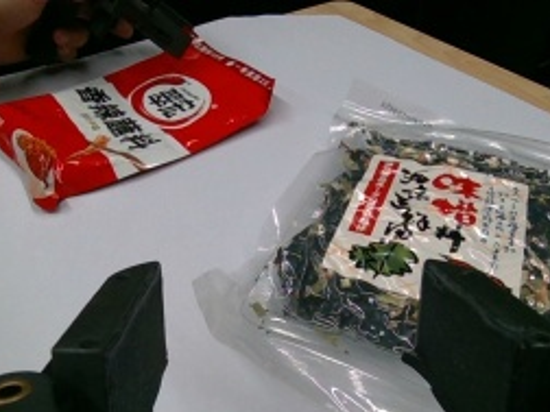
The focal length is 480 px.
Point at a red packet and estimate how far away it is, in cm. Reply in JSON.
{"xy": [88, 136], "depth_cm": 36.0}
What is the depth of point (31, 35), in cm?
41.8
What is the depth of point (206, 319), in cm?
25.1
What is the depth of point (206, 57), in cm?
44.0
